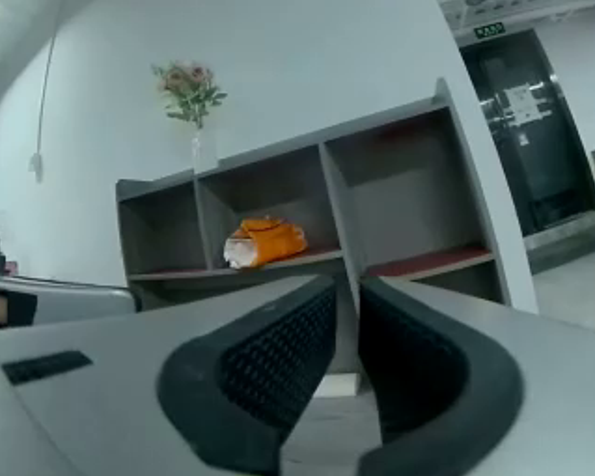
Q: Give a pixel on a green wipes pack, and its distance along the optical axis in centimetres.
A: I don't see a green wipes pack.
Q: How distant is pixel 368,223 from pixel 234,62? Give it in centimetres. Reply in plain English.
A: The distance is about 60.5 centimeters.
